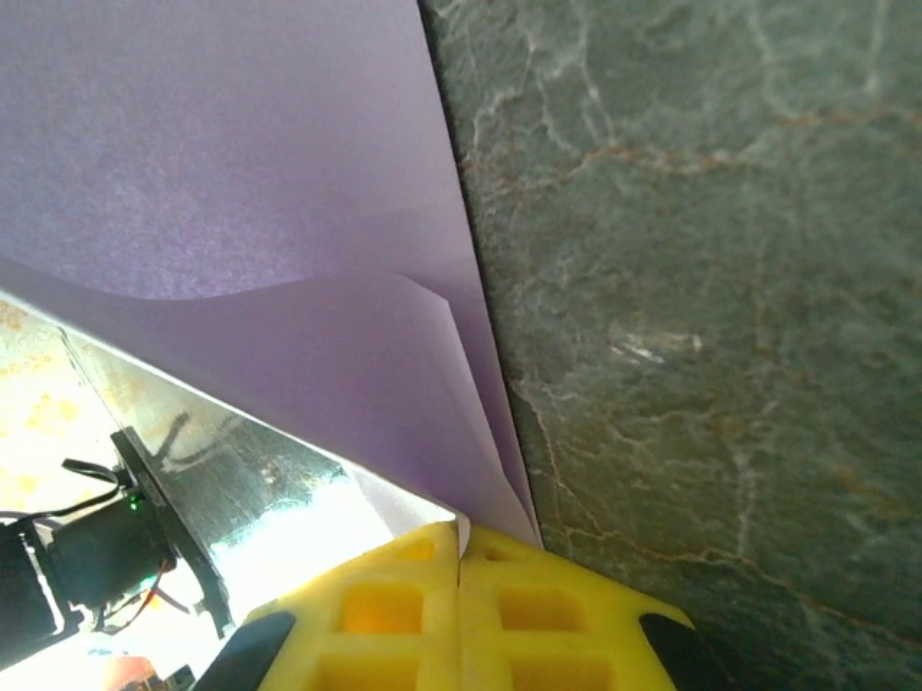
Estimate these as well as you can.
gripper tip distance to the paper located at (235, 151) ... 2.8 inches
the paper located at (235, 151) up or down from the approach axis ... up
